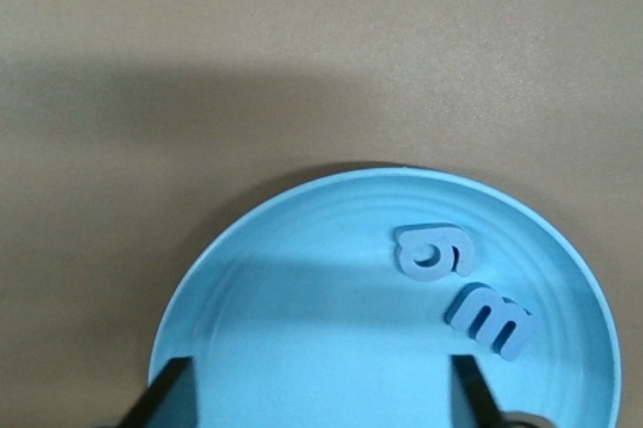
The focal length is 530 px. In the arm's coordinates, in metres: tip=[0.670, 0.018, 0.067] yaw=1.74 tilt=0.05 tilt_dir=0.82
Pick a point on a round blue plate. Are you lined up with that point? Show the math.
Round blue plate: pixel (275, 396)
Going straight down, the gripper lands at: (326, 292)
Error right in the picture ≈ -0.024 m
Error up in the picture ≈ -0.048 m
Picture right, in the arm's axes = (cos(yaw), sin(yaw)) = (cos(1.74), sin(1.74)) = (-0.168, 0.986)
Picture up, in the arm's axes = (-sin(yaw), cos(yaw)) = (-0.986, -0.168)
Move = error right × picture right + error up × picture up = -0.024 × (-0.168, 0.986) + (-0.048) × (-0.986, -0.168) = (0.051, -0.016) m
Target = tip + move = (0.670, 0.018) + (0.051, -0.016) = (0.721, 0.002) m
Distance to move = √(0.051² + (-0.016)²) = 0.053 m
Lined up (within 0.02 m)? 0.053 ≥ 0.02, so no
